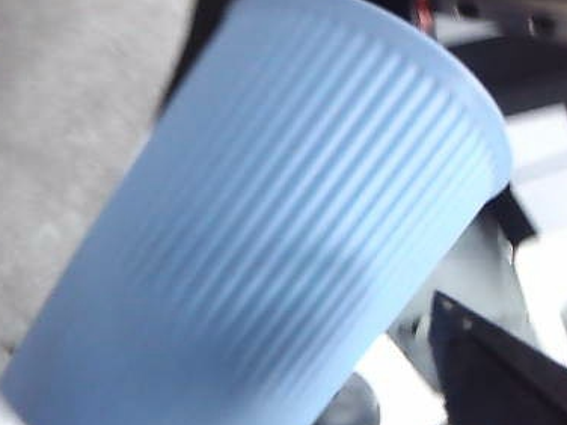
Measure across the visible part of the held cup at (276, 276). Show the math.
Physical size ≈ 5.9 cm
Edges: (136, 162), (365, 349)
Apparent size = √((365 − 136)² + (349 − 162)²) = 296 px
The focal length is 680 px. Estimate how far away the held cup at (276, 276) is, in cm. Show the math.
Distance = focal length × physical size ÷ apparent size = 680 × 5.9 ÷ 296 = 13.6 cm
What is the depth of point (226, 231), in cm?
12.6
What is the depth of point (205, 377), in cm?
12.6
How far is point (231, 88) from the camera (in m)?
0.136
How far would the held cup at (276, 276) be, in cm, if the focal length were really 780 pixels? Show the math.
Distance = focal length × physical size ÷ apparent size = 780 × 5.9 ÷ 296 = 15.5 cm
